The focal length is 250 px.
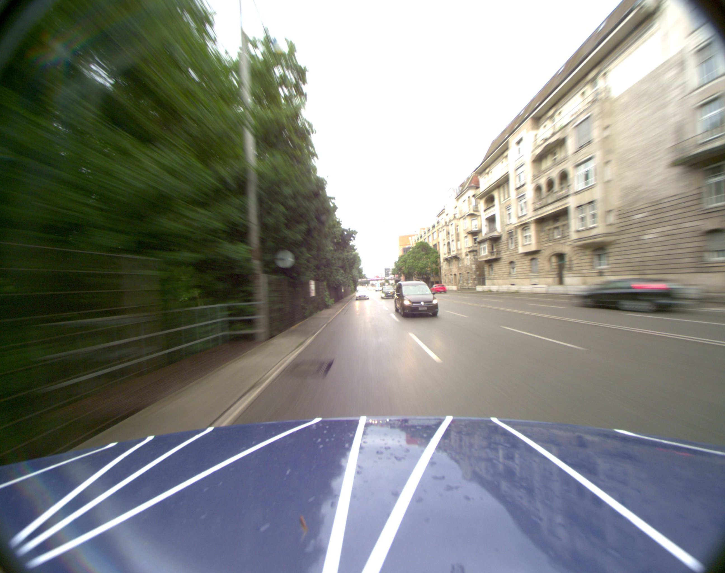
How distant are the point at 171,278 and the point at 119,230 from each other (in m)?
0.99

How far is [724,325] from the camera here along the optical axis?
786cm

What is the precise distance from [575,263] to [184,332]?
29.5m

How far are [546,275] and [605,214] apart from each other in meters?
9.00

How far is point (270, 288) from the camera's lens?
907 centimetres

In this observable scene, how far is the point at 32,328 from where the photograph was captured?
359cm

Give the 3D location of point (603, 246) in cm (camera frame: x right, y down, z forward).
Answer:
(1929, -340, 2049)

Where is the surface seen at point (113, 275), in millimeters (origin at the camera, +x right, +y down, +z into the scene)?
(-4007, -220, 4078)

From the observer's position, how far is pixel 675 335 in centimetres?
686

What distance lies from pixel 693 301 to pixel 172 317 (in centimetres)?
1566

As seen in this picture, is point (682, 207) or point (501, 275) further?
point (501, 275)

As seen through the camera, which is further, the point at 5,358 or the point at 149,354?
the point at 149,354

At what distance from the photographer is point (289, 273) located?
30.7ft

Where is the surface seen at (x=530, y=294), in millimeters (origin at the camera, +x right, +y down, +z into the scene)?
(16616, 500, 25387)

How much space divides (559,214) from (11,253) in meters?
32.4

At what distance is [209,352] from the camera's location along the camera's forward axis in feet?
23.8

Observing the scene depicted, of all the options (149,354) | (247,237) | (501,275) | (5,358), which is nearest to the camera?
(5,358)

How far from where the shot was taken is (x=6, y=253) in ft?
6.96

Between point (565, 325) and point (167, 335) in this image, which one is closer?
point (167, 335)

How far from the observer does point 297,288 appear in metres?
10.8

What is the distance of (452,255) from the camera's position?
172 ft

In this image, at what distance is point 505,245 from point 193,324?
37.3 m

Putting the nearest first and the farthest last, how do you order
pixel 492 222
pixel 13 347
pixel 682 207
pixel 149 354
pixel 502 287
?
pixel 13 347
pixel 149 354
pixel 682 207
pixel 502 287
pixel 492 222
